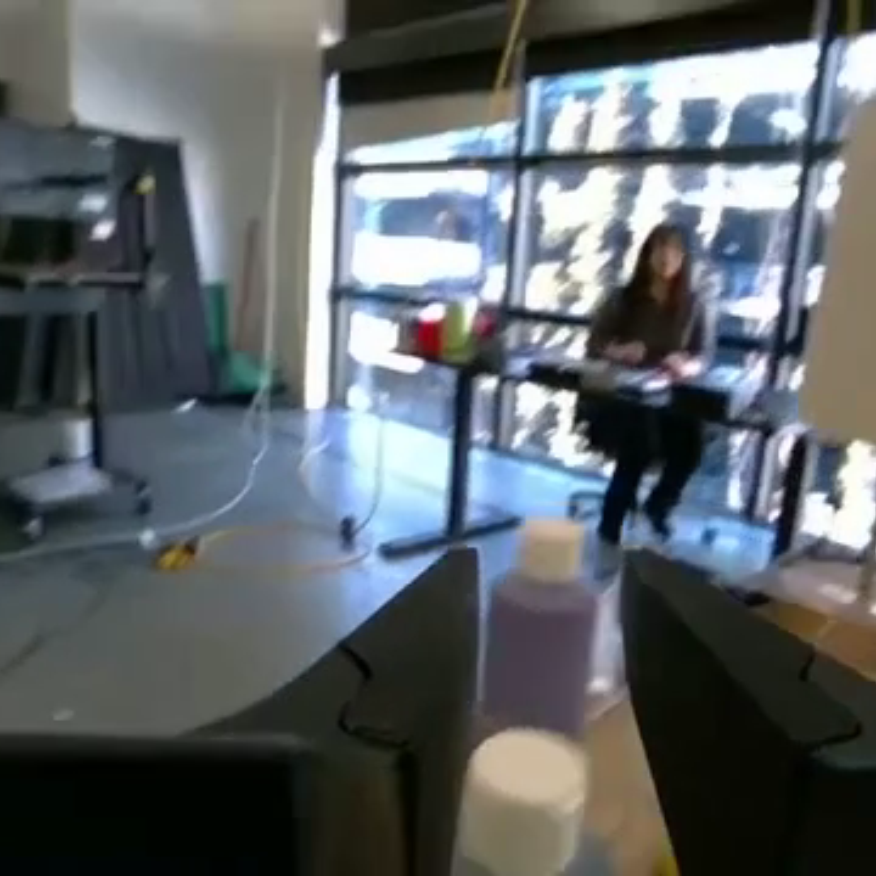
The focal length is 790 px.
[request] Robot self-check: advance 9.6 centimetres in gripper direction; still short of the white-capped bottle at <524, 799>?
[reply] Nope
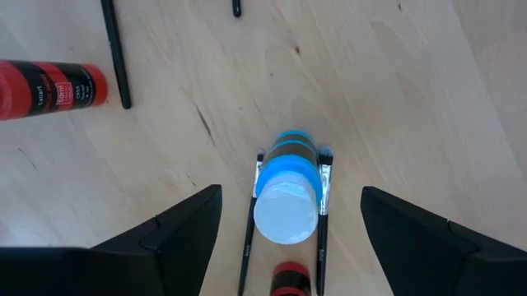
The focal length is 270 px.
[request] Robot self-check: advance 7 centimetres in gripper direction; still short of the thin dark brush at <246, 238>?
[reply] Yep
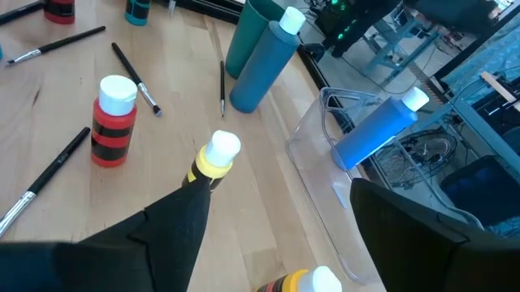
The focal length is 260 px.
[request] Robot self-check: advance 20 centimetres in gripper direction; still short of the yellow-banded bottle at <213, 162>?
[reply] Nope
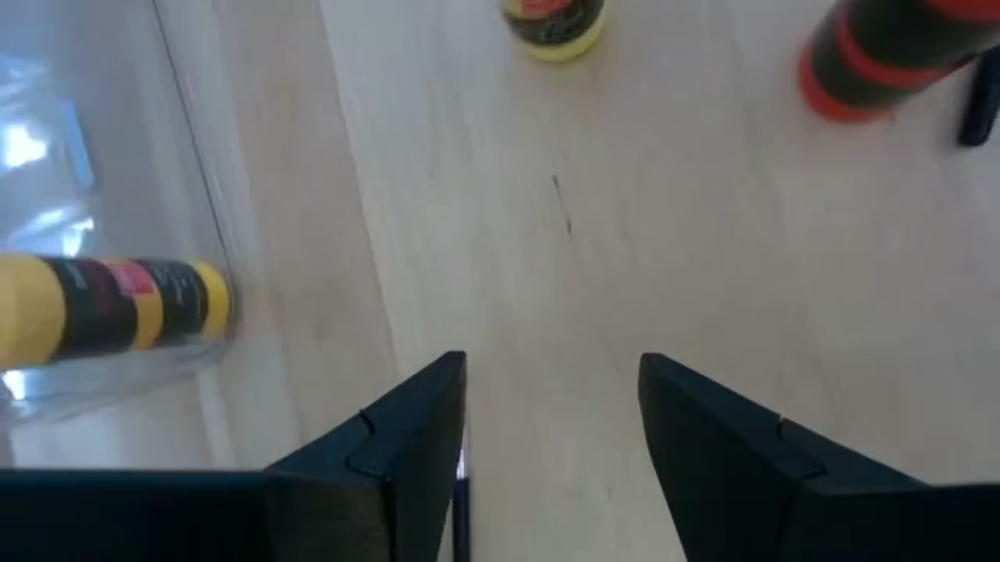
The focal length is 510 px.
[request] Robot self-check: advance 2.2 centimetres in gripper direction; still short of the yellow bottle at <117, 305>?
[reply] Yep
